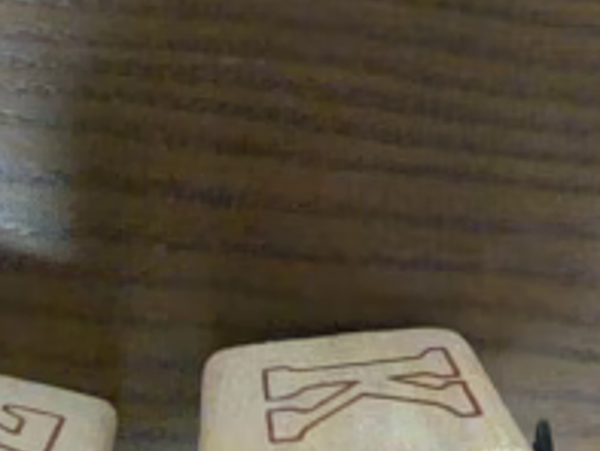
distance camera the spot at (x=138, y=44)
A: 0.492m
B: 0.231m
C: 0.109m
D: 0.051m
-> C: 0.109m
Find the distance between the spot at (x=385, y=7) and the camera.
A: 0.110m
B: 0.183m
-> A: 0.110m
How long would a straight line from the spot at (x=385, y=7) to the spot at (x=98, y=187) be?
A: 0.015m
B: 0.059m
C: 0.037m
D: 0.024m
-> C: 0.037m
